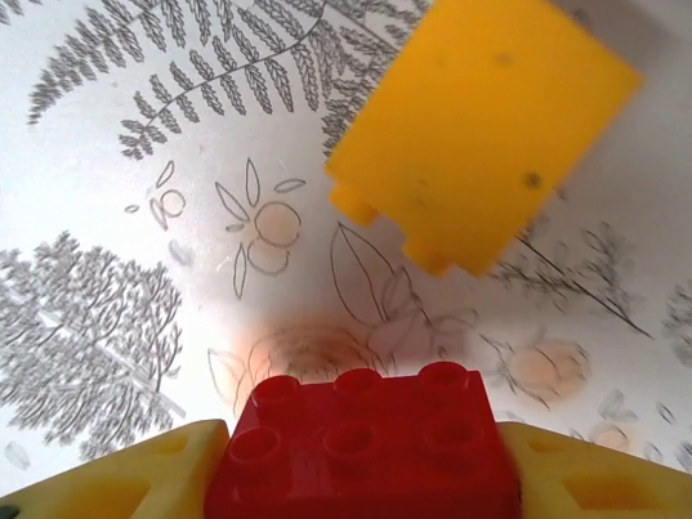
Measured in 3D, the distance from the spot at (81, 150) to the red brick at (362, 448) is 0.089m.
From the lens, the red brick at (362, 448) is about 0.082m away.
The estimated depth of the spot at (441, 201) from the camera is 0.079m.
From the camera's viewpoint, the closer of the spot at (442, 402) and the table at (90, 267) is the spot at (442, 402).
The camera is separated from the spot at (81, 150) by 0.113m.
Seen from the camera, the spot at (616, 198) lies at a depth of 0.107m.
